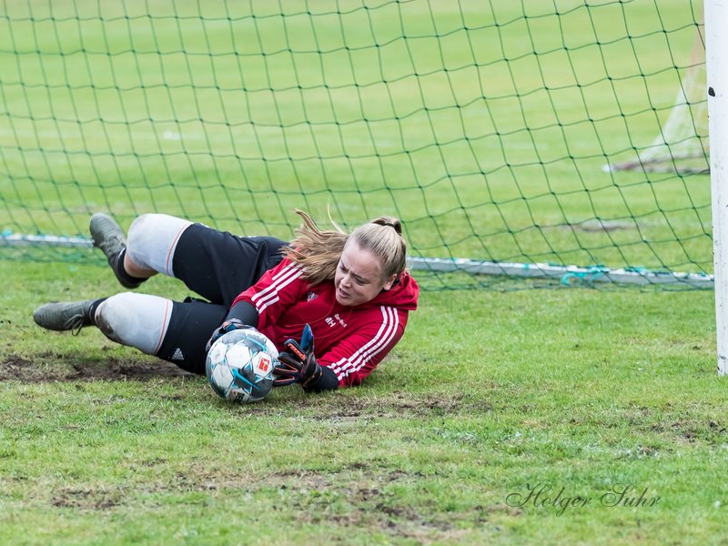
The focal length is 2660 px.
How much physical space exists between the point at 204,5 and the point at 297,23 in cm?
465

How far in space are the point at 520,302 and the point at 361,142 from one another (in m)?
17.3

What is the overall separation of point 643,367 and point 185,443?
286cm

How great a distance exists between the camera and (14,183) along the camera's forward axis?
2586 centimetres

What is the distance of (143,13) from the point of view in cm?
7163

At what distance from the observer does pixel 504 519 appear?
767 centimetres

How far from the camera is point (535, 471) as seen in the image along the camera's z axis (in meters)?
8.52

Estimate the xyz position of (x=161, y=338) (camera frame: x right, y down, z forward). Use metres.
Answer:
(-0.86, 0.28, 11.28)

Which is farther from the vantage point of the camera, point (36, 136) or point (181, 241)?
point (36, 136)

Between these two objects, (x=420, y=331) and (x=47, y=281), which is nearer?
(x=420, y=331)

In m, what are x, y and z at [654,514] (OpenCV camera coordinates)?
(0.84, 0.70, 7.70)

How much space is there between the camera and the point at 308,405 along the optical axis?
34.4 ft

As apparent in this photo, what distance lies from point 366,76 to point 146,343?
1533 inches

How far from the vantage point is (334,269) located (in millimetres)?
10861

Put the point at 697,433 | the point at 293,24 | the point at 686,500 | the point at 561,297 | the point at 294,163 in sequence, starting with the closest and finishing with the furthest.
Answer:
the point at 686,500 < the point at 697,433 < the point at 561,297 < the point at 294,163 < the point at 293,24

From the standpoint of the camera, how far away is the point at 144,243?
476 inches

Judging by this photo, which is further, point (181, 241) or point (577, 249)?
point (577, 249)

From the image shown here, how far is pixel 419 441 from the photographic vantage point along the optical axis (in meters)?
9.29

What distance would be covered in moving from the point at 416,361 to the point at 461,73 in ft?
120

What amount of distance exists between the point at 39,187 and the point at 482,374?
1469cm

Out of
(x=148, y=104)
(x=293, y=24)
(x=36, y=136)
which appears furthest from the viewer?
(x=293, y=24)

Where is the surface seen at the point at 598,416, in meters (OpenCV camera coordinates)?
(0.87, 0.53, 9.91)

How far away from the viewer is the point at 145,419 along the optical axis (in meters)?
10.0
